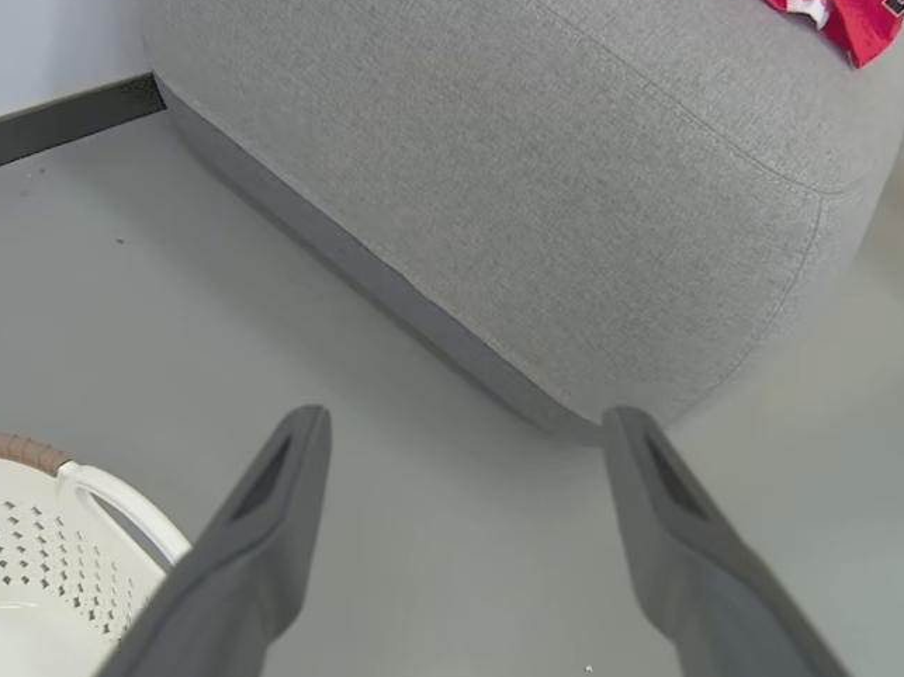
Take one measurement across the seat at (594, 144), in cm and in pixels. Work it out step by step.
True size ≈ 54.2 cm
Endpoints: (144, 7), (866, 228)
Apparent size = √((866 − 144)² + (228 − 7)²) = 755 px
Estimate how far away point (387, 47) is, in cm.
42.6
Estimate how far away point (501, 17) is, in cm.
39.2
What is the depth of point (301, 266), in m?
0.639
